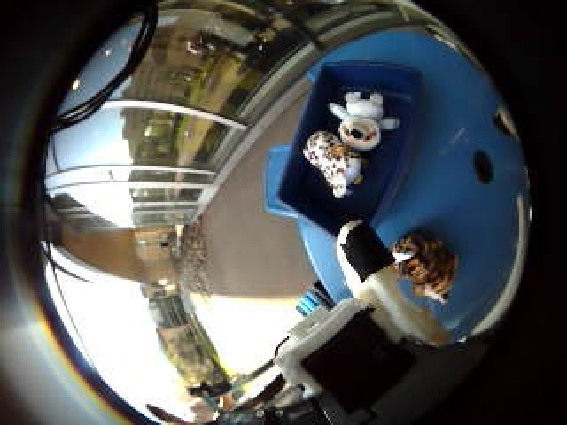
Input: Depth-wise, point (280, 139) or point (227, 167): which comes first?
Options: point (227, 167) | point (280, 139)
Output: point (280, 139)
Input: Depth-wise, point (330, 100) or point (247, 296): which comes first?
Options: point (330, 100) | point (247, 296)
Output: point (330, 100)
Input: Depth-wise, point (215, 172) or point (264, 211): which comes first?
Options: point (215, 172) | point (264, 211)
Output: point (264, 211)
